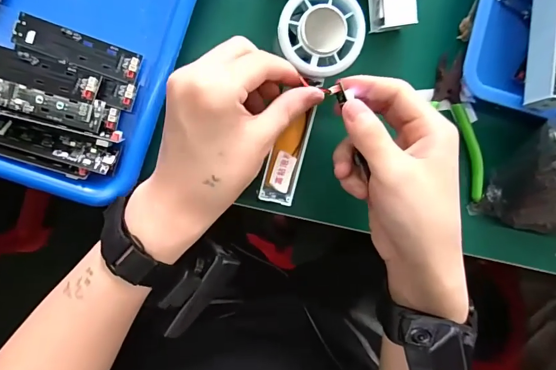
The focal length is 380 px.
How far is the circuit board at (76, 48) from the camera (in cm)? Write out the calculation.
Edges: (14, 27), (139, 72)
True size ≈ 9.7 cm
Size in the image = √((139 - 14)² + (72 - 27)²) = 133 px
Distance from the camera = focal length × true size / size in the image = 380 × 9.7 / 133 = 27.7 cm
